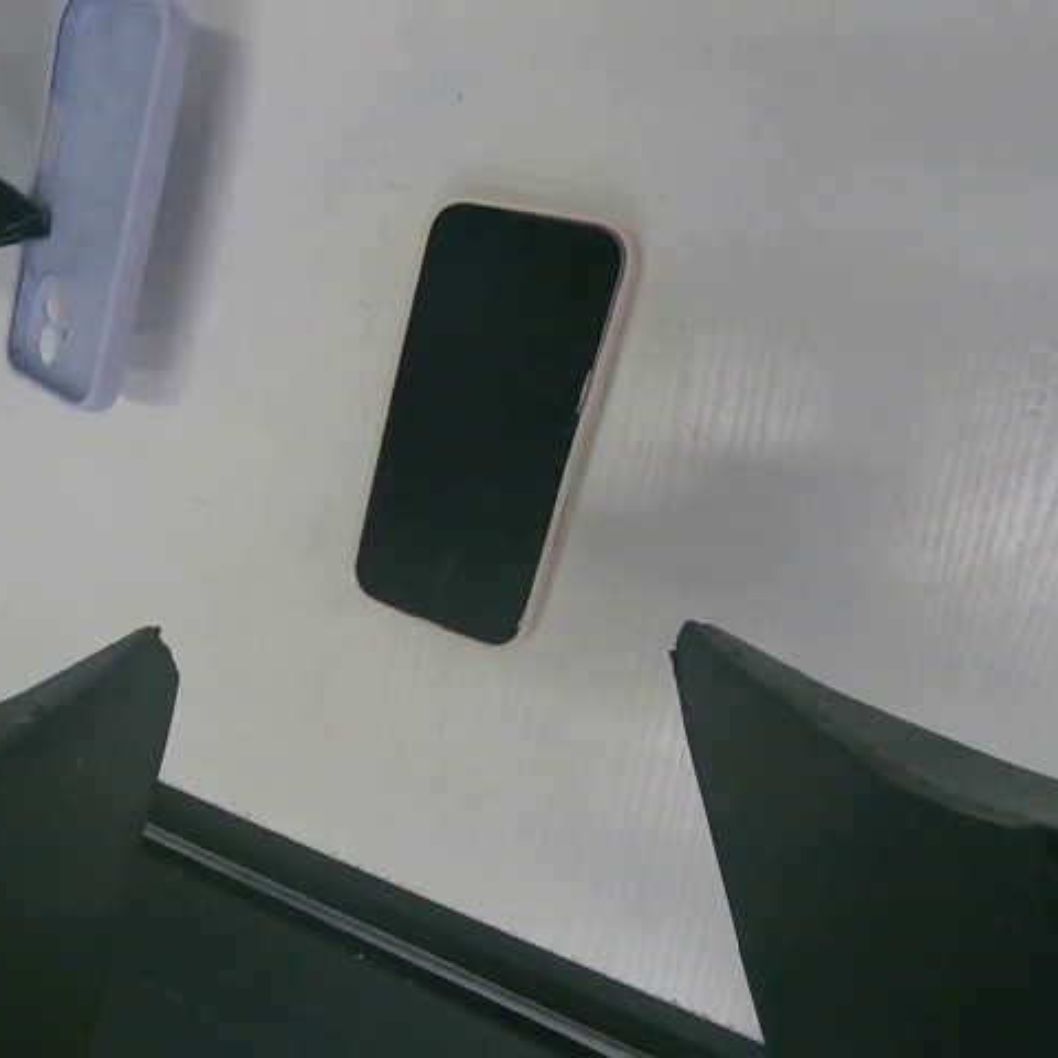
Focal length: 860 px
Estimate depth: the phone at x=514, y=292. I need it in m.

The depth is 0.286 meters.

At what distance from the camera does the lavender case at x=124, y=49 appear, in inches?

12.6 inches or so.

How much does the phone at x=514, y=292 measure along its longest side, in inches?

Approximately 5.7 inches.

